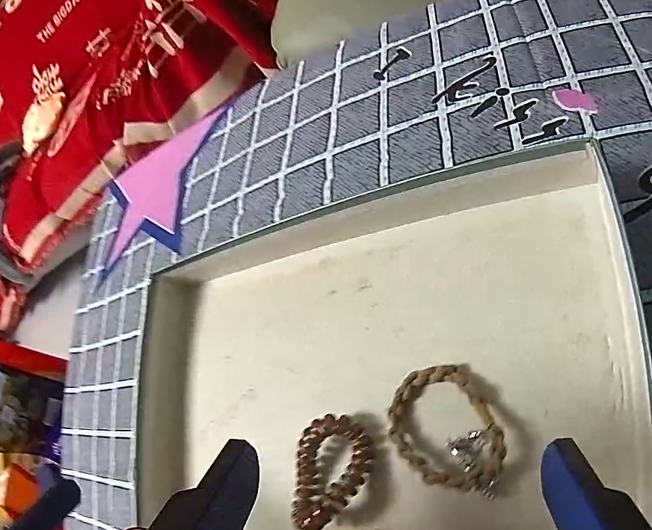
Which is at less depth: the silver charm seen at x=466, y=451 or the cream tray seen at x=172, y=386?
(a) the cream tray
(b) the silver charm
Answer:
(b)
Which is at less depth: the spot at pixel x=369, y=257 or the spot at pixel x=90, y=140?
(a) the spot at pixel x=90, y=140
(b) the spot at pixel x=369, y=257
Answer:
(b)
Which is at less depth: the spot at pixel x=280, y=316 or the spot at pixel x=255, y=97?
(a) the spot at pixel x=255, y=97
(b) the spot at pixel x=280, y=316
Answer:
(b)
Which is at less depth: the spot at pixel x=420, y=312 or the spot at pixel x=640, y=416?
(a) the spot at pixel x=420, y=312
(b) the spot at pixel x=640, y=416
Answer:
(b)
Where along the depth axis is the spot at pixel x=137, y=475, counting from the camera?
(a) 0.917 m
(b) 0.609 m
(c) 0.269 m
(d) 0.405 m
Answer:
(c)
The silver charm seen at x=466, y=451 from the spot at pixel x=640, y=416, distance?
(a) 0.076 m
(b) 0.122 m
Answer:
(a)
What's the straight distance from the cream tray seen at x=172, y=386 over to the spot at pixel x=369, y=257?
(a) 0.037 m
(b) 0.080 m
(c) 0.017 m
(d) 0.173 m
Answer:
(d)
